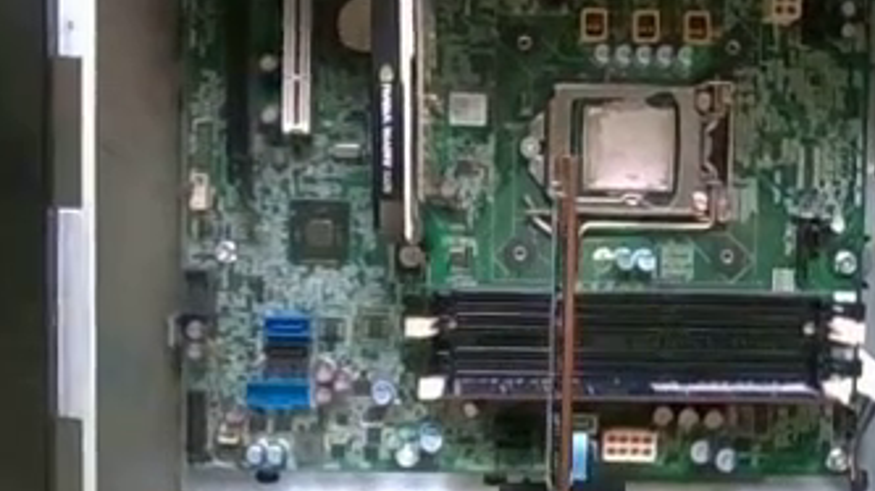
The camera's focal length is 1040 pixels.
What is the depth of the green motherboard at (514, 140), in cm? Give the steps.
True span ≈ 24.5 cm
Endpoints: (184, 129), (864, 152)
Span in pixels = √((864 − 184)² + (152 − 129)²) = 680 px
Depth = focal length × true span ÷ span in pixels = 1040 × 24.5 ÷ 680 = 37.5 cm
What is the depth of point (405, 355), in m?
0.36
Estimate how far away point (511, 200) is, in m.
0.37
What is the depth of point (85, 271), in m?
0.22
